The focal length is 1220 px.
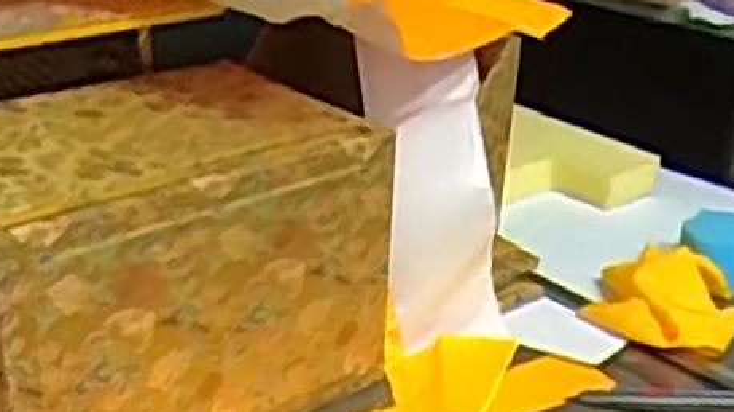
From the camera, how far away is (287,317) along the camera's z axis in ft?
2.186

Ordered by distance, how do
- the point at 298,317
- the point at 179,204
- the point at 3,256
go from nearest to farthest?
the point at 3,256, the point at 179,204, the point at 298,317

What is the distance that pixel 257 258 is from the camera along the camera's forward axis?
639 millimetres

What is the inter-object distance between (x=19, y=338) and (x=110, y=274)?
0.049 meters

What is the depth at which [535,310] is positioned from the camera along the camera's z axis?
32.96 inches

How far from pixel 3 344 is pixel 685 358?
42.9 centimetres

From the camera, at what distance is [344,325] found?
0.705m

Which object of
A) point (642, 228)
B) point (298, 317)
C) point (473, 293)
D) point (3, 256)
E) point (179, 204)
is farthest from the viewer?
point (642, 228)

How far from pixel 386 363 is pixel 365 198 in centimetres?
12.6

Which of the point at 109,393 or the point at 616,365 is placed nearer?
the point at 109,393

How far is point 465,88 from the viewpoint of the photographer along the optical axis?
0.794m

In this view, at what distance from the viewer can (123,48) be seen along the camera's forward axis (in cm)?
70.5

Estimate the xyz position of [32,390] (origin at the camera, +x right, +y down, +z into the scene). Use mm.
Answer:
(-152, 84, 565)

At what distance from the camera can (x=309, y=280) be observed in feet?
2.188

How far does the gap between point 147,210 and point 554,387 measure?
0.289 m

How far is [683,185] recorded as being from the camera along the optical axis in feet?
3.541

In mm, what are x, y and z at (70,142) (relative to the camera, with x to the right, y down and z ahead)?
(-146, -31, 616)

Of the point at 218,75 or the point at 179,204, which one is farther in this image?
the point at 218,75

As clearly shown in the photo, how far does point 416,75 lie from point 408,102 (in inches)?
0.96

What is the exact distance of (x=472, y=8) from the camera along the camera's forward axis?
84.5 centimetres

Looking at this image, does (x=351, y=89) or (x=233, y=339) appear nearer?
(x=233, y=339)

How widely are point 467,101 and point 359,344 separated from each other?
0.183 metres

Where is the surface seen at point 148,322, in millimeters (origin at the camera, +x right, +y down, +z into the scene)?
(-106, 57, 600)
